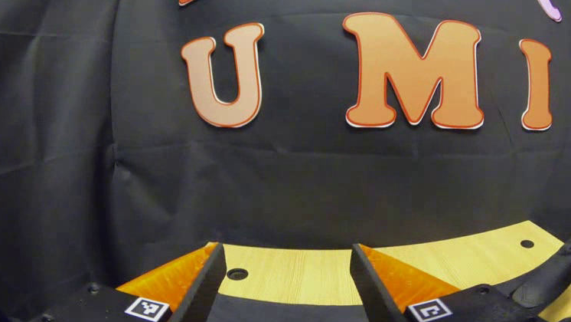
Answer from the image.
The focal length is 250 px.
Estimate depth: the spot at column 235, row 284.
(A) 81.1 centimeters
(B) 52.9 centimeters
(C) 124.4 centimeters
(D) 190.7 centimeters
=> (B) 52.9 centimeters
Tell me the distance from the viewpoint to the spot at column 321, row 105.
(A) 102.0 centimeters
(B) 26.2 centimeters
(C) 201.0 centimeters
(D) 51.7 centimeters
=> (D) 51.7 centimeters
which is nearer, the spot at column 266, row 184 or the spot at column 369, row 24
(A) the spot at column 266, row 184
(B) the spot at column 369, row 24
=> (B) the spot at column 369, row 24
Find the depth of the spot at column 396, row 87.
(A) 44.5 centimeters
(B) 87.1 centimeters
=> (A) 44.5 centimeters
